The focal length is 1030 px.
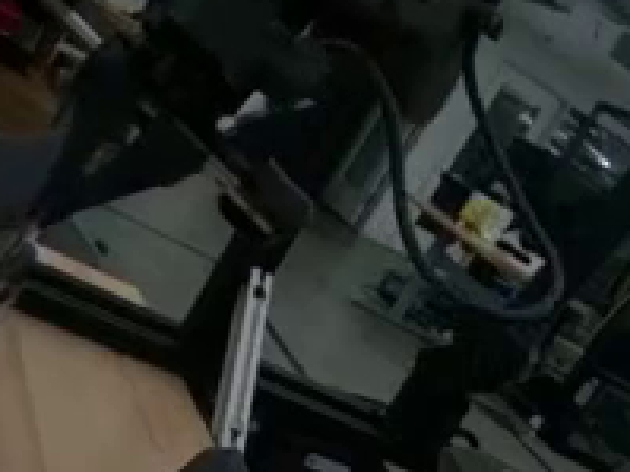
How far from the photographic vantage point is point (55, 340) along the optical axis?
72.5 centimetres

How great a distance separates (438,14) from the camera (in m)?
0.495

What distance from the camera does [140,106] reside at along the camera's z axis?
0.476m

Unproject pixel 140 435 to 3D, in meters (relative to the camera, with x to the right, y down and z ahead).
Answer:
(-0.115, 0.132, 0.663)

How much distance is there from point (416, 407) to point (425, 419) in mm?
14

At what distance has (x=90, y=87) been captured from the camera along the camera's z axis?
0.470m

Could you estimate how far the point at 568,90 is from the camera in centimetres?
502.5

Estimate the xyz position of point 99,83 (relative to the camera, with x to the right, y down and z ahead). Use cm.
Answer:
(-9.9, -6.9, 47.0)

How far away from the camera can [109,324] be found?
77.4 centimetres

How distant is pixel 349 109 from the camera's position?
2.530 feet

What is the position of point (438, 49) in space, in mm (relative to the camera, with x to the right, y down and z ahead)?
(57, -86, 491)

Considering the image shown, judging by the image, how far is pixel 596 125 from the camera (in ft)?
16.383

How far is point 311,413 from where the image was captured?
2.732ft
